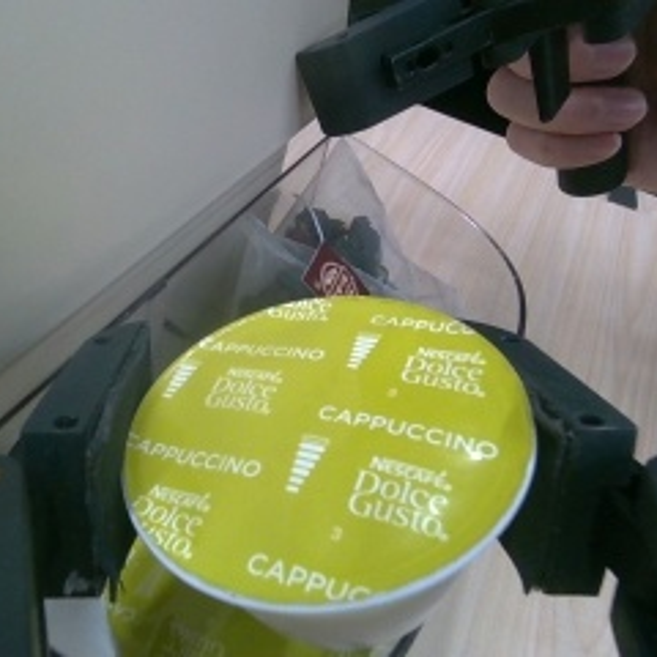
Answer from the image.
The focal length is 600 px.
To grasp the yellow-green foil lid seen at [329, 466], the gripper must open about 2.0 in.
